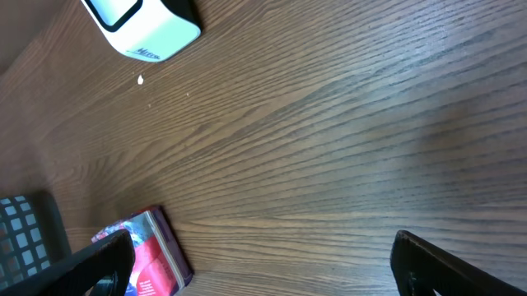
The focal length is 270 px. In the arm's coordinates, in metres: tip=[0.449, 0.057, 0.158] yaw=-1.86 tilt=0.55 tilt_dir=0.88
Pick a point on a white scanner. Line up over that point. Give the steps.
White scanner: at (149, 28)
Going straight down, the gripper lands at: (354, 151)
Error right in the picture: about -0.193 m
Error up in the picture: about 0.111 m
Picture right, in the arm's axes = (cos(yaw), sin(yaw)) = (cos(-1.86), sin(-1.86)) = (-0.285, -0.958)
Picture up, in the arm's axes = (-sin(yaw), cos(yaw)) = (0.958, -0.285)
Move = error right * picture right + error up * picture up = -0.193 * (-0.285, -0.958) + 0.111 * (0.958, -0.285) = (0.161, 0.153) m
Target = tip + move = (0.449, 0.057) + (0.161, 0.153) = (0.610, 0.210) m
Distance to move = sqrt(0.161^2 + 0.153^2) = 0.222 m
Lined up already (within 0.02 m)? 0.222 >= 0.02, so no
